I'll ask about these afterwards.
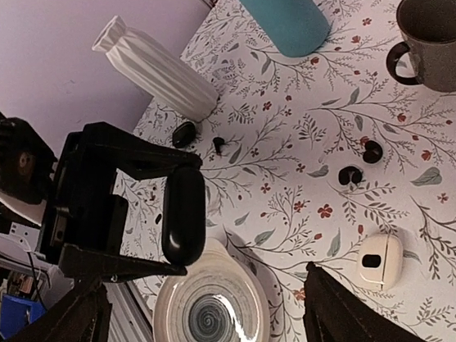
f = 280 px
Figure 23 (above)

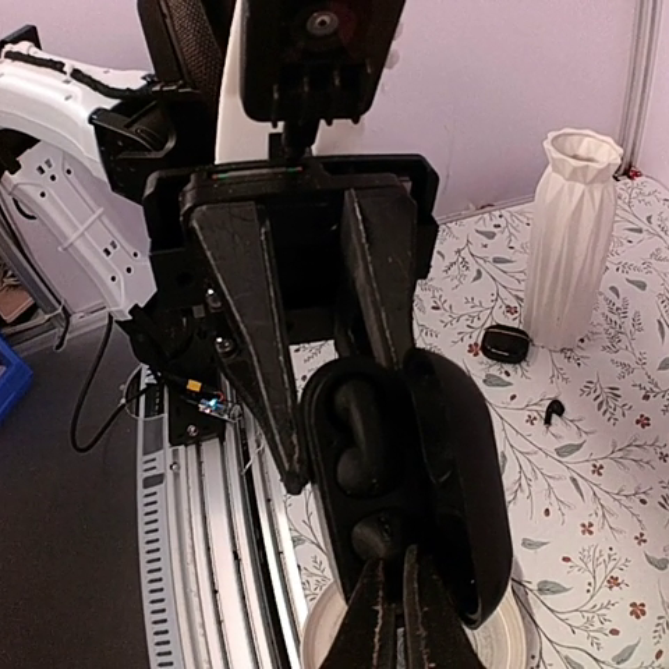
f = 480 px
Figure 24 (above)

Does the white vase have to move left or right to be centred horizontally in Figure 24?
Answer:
left
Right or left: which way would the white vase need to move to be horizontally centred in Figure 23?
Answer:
right
